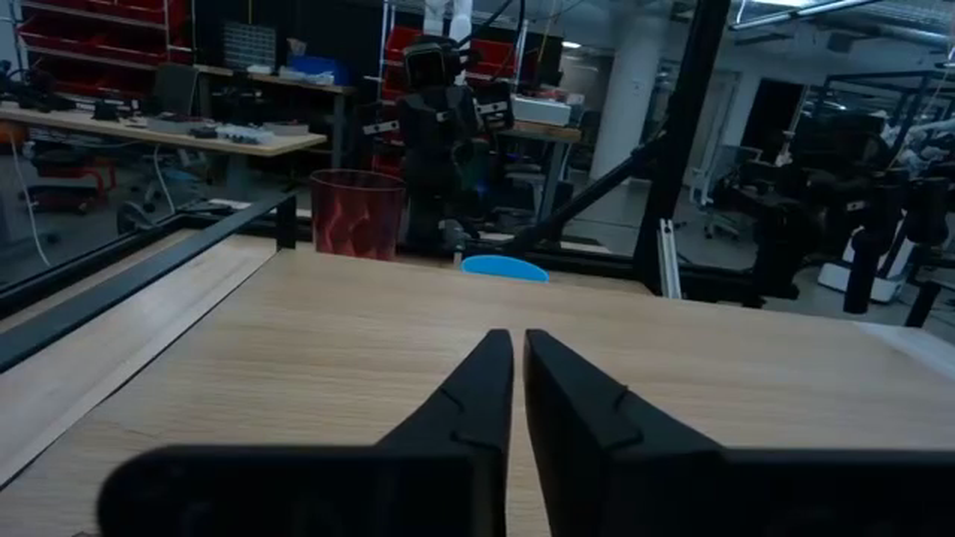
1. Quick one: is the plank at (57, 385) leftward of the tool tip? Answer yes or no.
yes
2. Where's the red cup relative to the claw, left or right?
Hmm, left.
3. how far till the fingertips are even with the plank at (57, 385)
Looks like 21.7 centimetres.
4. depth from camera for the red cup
43.1 centimetres, roughly.
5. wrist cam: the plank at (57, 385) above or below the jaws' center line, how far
It's 15.0 centimetres down.
